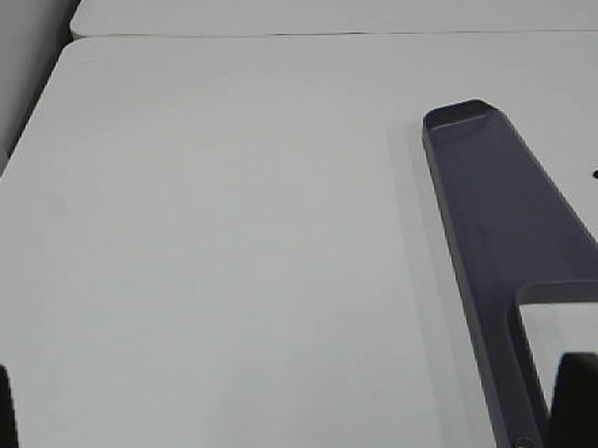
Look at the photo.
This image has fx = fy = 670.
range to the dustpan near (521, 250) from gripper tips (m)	0.376
